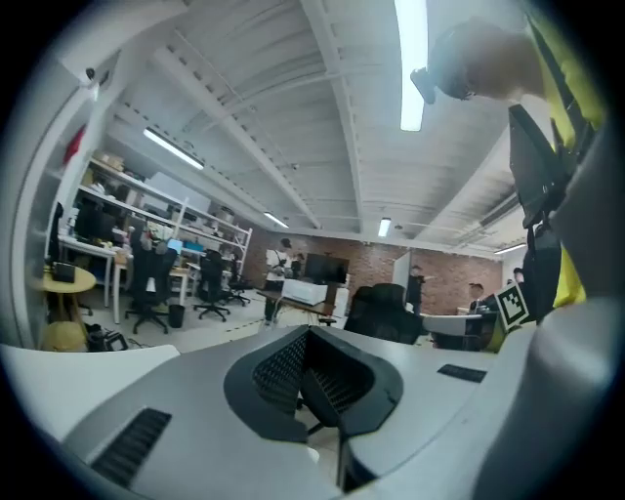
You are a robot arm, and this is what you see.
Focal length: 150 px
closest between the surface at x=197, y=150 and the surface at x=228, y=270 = the surface at x=197, y=150
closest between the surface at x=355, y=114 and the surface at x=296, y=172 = the surface at x=355, y=114
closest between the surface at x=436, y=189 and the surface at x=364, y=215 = the surface at x=436, y=189
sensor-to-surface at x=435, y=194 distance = 219 centimetres
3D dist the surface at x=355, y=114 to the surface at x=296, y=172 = 155 centimetres
